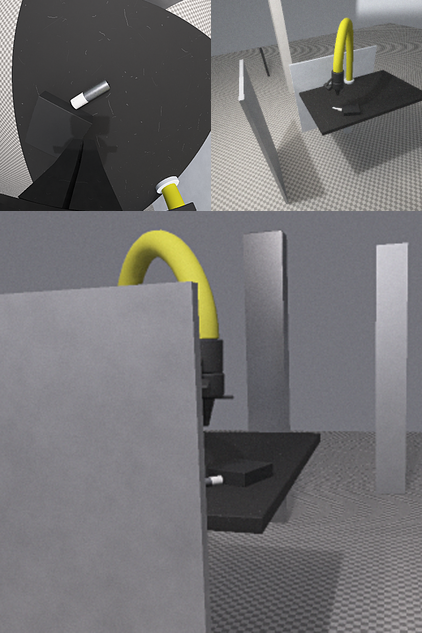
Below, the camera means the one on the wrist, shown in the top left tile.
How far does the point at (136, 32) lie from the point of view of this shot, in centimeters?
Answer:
16.9 centimeters.
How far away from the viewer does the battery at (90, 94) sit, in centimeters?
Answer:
18.5 centimeters.
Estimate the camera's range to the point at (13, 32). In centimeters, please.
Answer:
60.8 centimeters.
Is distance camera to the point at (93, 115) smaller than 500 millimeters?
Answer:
Yes.
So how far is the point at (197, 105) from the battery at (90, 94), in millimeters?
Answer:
242 millimeters.
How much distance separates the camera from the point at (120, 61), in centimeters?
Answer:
18.6 centimeters.
